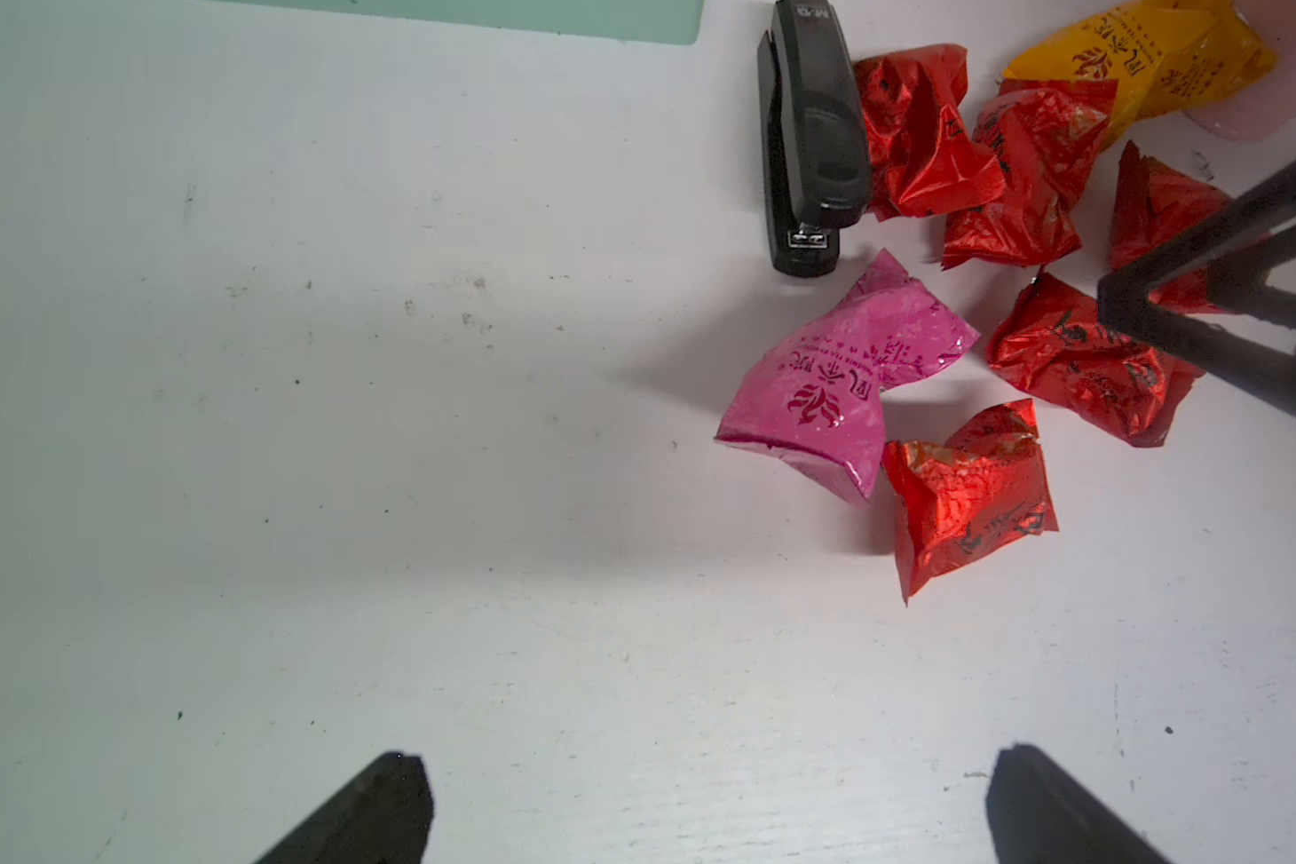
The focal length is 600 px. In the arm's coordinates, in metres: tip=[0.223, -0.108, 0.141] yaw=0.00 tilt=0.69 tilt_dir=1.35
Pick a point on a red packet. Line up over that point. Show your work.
Red packet: pixel (1057, 354)
Spot straight below the gripper: (654, 655)
Gap right in the image: about 0.163 m
Gap up in the image: about 0.110 m
Image right, in the arm's axes = (cos(yaw), sin(yaw)) = (cos(0.00), sin(0.00)) = (1.000, 0.000)
Image up, in the arm's axes = (-sin(yaw), cos(yaw)) = (0.000, 1.000)
Move = gap right * image right + gap up * image up = 0.163 * (1.000, 0.000) + 0.110 * (0.000, 1.000) = (0.163, 0.110) m
New position = tip + move = (0.223, -0.108) + (0.163, 0.110) = (0.386, 0.002) m
Distance to move = sqrt(0.163^2 + 0.110^2) = 0.197 m
Lined up before moving (within 0.02 m)? 0.197 >= 0.02, so no
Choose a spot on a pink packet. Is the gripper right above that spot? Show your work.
Pink packet: pixel (803, 414)
Spot straight below the gripper: (654, 655)
Gap right in the image: about 0.041 m
Gap up in the image: about 0.074 m
Image right, in the arm's axes = (cos(yaw), sin(yaw)) = (cos(0.00), sin(0.00)) = (1.000, 0.000)
Image up, in the arm's axes = (-sin(yaw), cos(yaw)) = (0.000, 1.000)
Move = gap right * image right + gap up * image up = 0.041 * (1.000, 0.000) + 0.074 * (0.000, 1.000) = (0.041, 0.074) m
New position = tip + move = (0.223, -0.108) + (0.041, 0.074) = (0.264, -0.034) m
Distance to move = sqrt(0.041^2 + 0.074^2) = 0.085 m
Lined up (within 0.02 m)? 0.085 >= 0.02, so no
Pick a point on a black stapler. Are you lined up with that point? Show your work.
Black stapler: pixel (809, 96)
Spot straight below the gripper: (654, 655)
Gap right in the image: about 0.054 m
Gap up in the image: about 0.197 m
Image right, in the arm's axes = (cos(yaw), sin(yaw)) = (cos(0.00), sin(0.00)) = (1.000, 0.000)
Image up, in the arm's axes = (-sin(yaw), cos(yaw)) = (0.000, 1.000)
Move = gap right * image right + gap up * image up = 0.054 * (1.000, 0.000) + 0.197 * (0.000, 1.000) = (0.054, 0.197) m
New position = tip + move = (0.223, -0.108) + (0.054, 0.197) = (0.277, 0.089) m
Distance to move = sqrt(0.054^2 + 0.197^2) = 0.204 m
Lined up (within 0.02 m)? 0.204 >= 0.02, so no
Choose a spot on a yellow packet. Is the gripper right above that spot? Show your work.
Yellow packet: pixel (1176, 48)
Spot straight below the gripper: (654, 655)
Gap right in the image: about 0.218 m
Gap up in the image: about 0.234 m
Image right, in the arm's axes = (cos(yaw), sin(yaw)) = (cos(0.00), sin(0.00)) = (1.000, 0.000)
Image up, in the arm's axes = (-sin(yaw), cos(yaw)) = (0.000, 1.000)
Move = gap right * image right + gap up * image up = 0.218 * (1.000, 0.000) + 0.234 * (0.000, 1.000) = (0.218, 0.234) m
New position = tip + move = (0.223, -0.108) + (0.218, 0.234) = (0.441, 0.126) m
Distance to move = sqrt(0.218^2 + 0.234^2) = 0.320 m
Lined up (within 0.02 m)? 0.320 >= 0.02, so no
